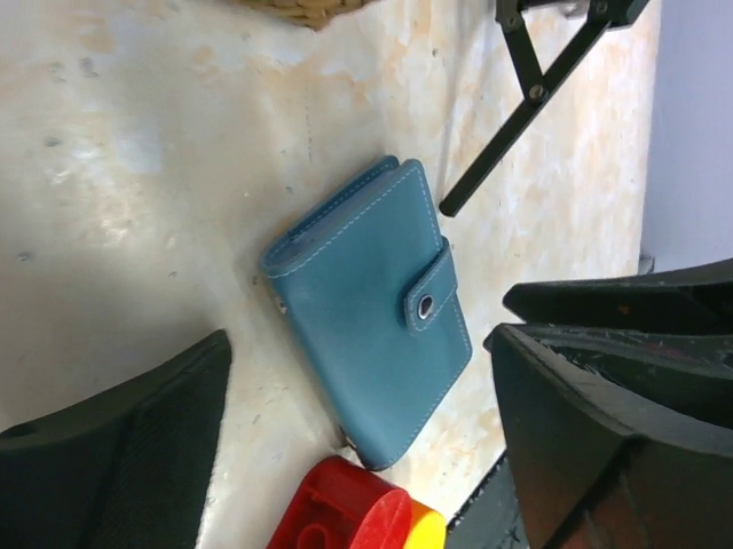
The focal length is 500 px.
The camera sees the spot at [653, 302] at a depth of 182mm.
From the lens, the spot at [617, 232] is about 496mm away.
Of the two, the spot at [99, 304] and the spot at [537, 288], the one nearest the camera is the spot at [99, 304].
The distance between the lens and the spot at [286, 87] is 156mm.
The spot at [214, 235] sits 144mm from the camera.
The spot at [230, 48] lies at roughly 139mm from the camera.
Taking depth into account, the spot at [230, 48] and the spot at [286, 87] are 22mm apart.
